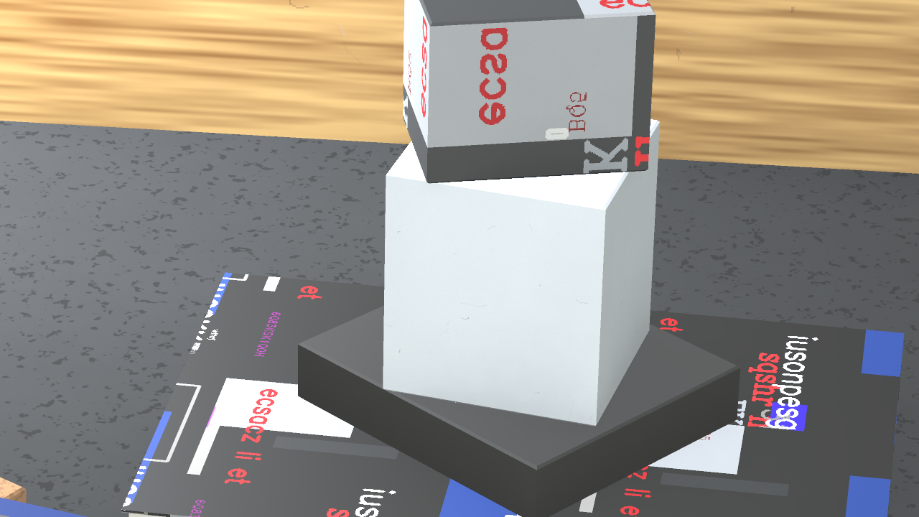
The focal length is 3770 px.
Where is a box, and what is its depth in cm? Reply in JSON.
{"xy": [528, 87], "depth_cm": 114.8}
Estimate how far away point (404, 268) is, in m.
1.18
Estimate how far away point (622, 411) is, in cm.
119.2
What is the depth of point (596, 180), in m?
1.16
